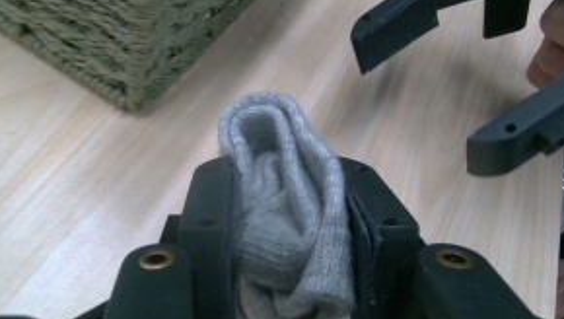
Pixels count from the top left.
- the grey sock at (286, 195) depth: 8 cm.
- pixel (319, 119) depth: 21 cm.
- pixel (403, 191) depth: 20 cm.
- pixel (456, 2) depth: 19 cm.
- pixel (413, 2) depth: 18 cm.
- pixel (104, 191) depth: 15 cm.
